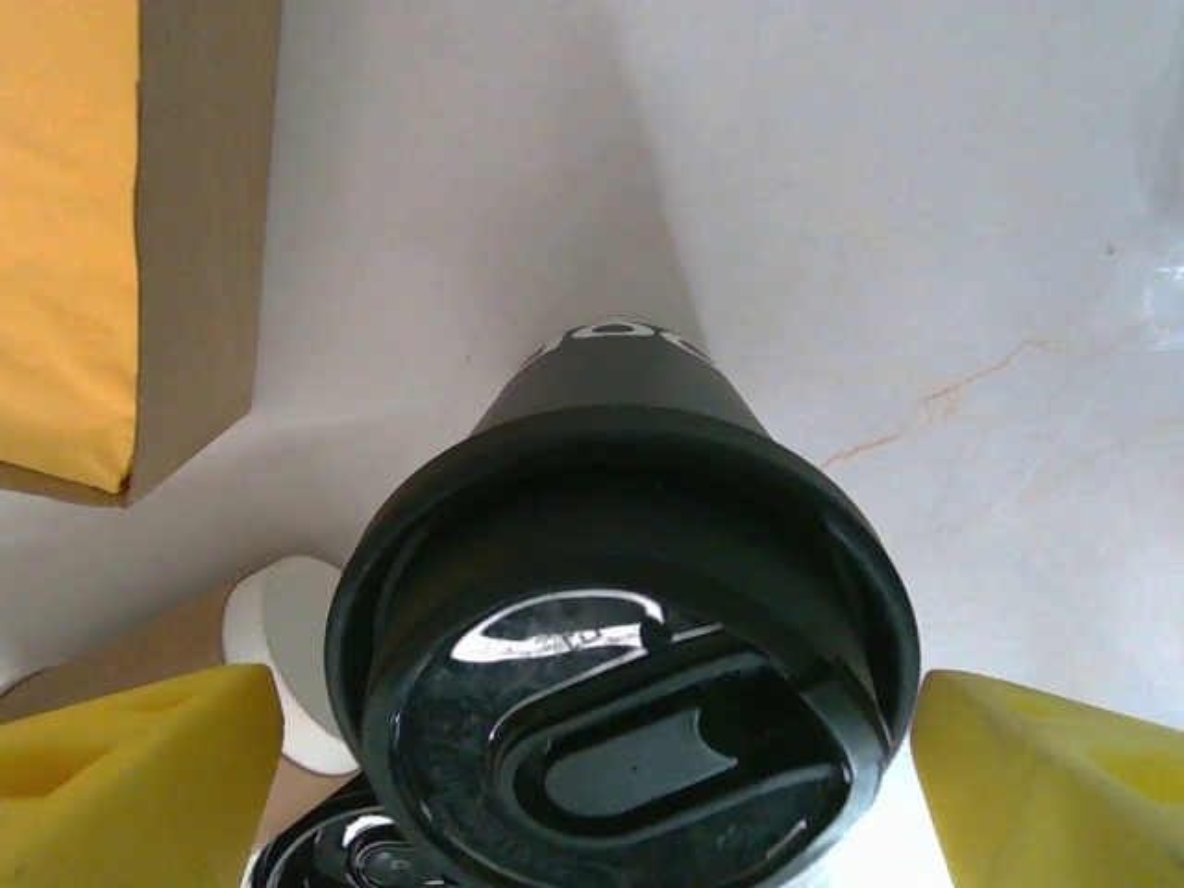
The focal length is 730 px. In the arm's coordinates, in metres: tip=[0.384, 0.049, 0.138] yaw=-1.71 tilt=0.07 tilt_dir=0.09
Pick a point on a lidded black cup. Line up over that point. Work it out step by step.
Lidded black cup: pixel (620, 646)
Spot straight below the gripper: (598, 704)
Error right in the picture: about 0.002 m
Error up in the picture: about 0.012 m
Picture right, in the arm's axes = (cos(yaw), sin(yaw)) = (cos(-1.71), sin(-1.71)) = (-0.139, -0.990)
Picture up, in the arm's axes = (-sin(yaw), cos(yaw)) = (0.990, -0.139)
Move = error right * picture right + error up * picture up = 0.002 * (-0.139, -0.990) + 0.012 * (0.990, -0.139) = (0.012, -0.004) m
New position = tip + move = (0.384, 0.049) + (0.012, -0.004) = (0.396, 0.045) m
Distance to move = sqrt(0.012^2 + (-0.004)^2) = 0.013 m
Already lined up (within 0.02 m)? 0.013 < 0.02, so yes
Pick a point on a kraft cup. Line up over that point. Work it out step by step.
Kraft cup: pixel (130, 652)
Spot straight below the gripper: (598, 704)
Error right in the picture: about -0.125 m
Error up in the picture: about -0.059 m, after correcting for the viewing angle (in raw pixels, the point is above the landing spot)
Picture right, in the arm's axes = (cos(yaw), sin(yaw)) = (cos(-1.71), sin(-1.71)) = (-0.139, -0.990)
Picture up, in the arm's axes = (-sin(yaw), cos(yaw)) = (0.990, -0.139)
Move = error right * picture right + error up * picture up = -0.125 * (-0.139, -0.990) + (-0.059) * (0.990, -0.139) = (-0.041, 0.132) m
New position = tip + move = (0.384, 0.049) + (-0.041, 0.132) = (0.343, 0.181) m
Distance to move = sqrt((-0.041)^2 + 0.132^2) = 0.138 m
Already lined up (within 0.02 m)? 0.138 >= 0.02, so no
